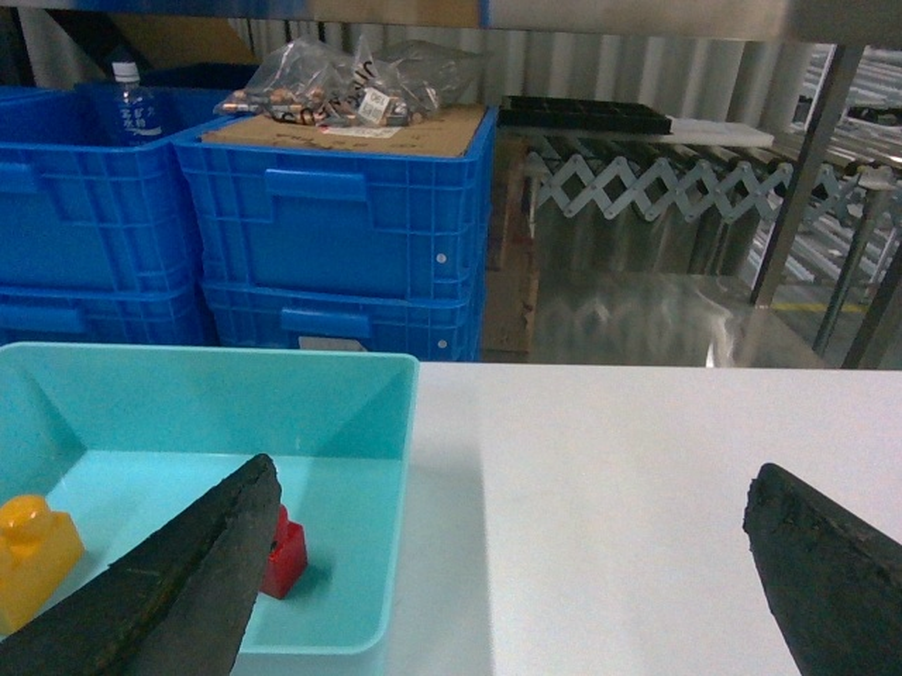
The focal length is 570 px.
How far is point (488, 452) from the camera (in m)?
0.494
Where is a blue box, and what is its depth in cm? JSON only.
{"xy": [120, 433], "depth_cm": 46.2}
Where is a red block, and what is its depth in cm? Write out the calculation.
Position in the image: (286, 564)
Edge pixels: (278, 598), (296, 523)
Size in the image = sqrt((296 - 278)^2 + (598 - 523)^2) = 77 px
Physical size ≈ 4.7 cm
Distance = focal length * physical size / size in the image = 570 * 4.7 / 77 = 34.8 cm
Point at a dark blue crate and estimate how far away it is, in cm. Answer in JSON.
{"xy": [327, 221], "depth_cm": 60.8}
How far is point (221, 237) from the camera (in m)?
0.630
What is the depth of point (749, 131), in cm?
167.8
